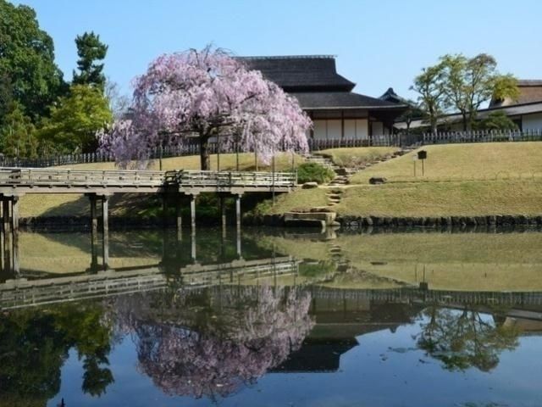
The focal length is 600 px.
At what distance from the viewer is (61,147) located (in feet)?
197

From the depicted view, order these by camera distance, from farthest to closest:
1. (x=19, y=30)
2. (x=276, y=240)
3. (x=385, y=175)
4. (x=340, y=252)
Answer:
(x=19, y=30) → (x=385, y=175) → (x=276, y=240) → (x=340, y=252)

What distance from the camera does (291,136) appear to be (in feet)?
124

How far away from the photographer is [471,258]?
18859 mm

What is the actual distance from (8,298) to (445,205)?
24335 millimetres

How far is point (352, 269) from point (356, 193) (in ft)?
60.3

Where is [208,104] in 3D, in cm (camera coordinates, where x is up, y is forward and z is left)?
(548, 3356, 345)

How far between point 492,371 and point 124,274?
11724 mm

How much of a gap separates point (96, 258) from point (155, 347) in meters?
12.7

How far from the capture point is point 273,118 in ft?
117

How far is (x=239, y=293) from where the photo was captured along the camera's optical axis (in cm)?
1365

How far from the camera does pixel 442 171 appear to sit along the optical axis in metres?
39.4

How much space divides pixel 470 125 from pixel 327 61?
14265mm

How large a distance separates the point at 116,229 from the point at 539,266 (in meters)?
23.9

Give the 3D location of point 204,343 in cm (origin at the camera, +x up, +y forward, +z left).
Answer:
(-215, 928, 102)

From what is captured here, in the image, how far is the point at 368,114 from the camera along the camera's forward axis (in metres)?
48.5

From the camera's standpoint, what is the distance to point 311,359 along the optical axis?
851 cm

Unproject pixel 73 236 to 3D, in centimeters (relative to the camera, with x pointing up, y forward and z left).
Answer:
(-163, 3030, 991)

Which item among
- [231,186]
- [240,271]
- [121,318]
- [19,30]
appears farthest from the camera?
[19,30]

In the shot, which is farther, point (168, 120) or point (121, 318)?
point (168, 120)

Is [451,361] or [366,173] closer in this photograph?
[451,361]

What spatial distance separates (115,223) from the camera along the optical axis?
3578 centimetres

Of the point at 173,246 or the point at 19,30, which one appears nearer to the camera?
the point at 173,246
